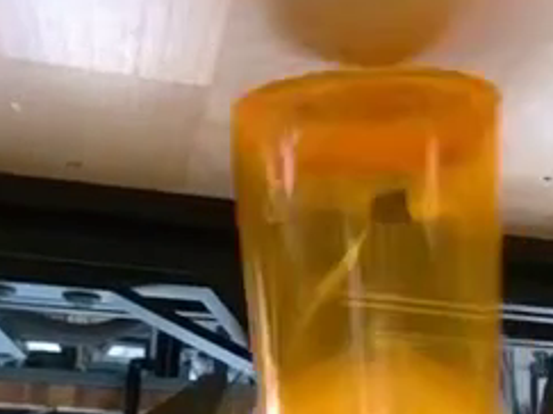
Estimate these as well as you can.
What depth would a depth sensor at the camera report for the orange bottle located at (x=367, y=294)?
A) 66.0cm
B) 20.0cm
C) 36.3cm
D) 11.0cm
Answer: D) 11.0cm
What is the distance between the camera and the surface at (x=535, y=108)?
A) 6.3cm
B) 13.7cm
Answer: B) 13.7cm
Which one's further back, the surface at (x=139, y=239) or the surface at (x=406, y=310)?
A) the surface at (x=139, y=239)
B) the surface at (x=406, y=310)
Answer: A) the surface at (x=139, y=239)
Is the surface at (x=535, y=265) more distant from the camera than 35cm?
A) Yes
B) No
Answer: B) No
